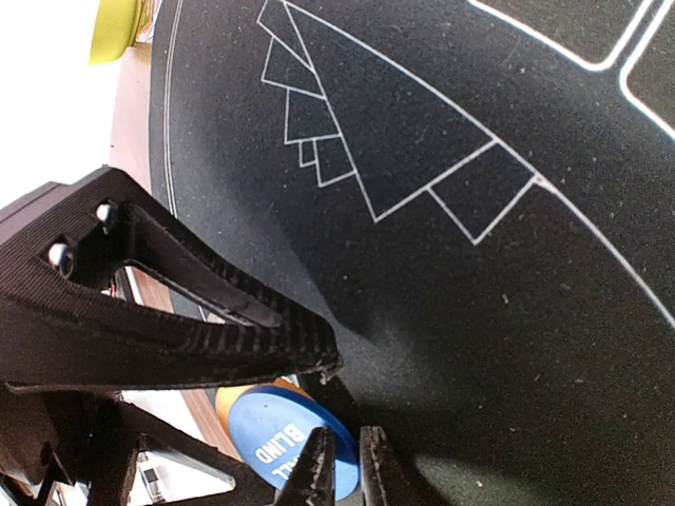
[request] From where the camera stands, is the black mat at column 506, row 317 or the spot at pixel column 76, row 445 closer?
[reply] the black mat at column 506, row 317
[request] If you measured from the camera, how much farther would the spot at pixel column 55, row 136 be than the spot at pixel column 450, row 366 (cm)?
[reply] around 33.9 centimetres
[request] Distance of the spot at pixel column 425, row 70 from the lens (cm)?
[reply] around 6.8 centimetres
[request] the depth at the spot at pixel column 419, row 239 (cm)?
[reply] around 7.5 centimetres
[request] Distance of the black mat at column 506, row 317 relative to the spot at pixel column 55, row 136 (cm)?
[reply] around 61.7 centimetres
